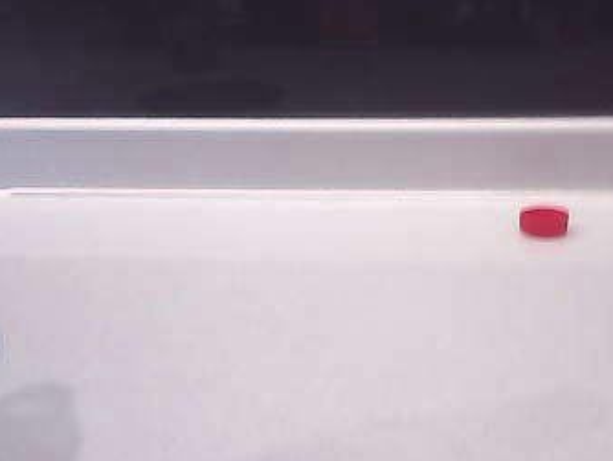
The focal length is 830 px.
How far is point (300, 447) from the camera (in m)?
0.342
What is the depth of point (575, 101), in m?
0.646
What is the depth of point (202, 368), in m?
0.404
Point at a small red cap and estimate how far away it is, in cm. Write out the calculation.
Position in the image: (540, 219)
Opposite edges: (520, 221), (568, 221)
Apparent size = 568 - 520 = 48 px
Real size: about 3.2 cm
Depth = focal length * real size / apparent size = 830 * 3.2 / 48 = 55.3 cm
